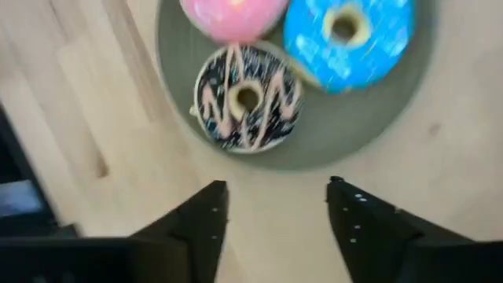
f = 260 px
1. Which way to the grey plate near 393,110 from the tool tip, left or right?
Right.
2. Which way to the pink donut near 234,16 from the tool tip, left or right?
Left.
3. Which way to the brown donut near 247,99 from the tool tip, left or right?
Left.
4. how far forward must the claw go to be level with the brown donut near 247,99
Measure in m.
0.090 meters.
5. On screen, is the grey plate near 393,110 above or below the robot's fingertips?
Above.
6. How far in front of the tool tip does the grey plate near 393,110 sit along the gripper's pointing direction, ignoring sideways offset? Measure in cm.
8.1 centimeters.
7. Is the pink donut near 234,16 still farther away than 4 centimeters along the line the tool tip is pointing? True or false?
True.
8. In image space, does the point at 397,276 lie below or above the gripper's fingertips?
Below.
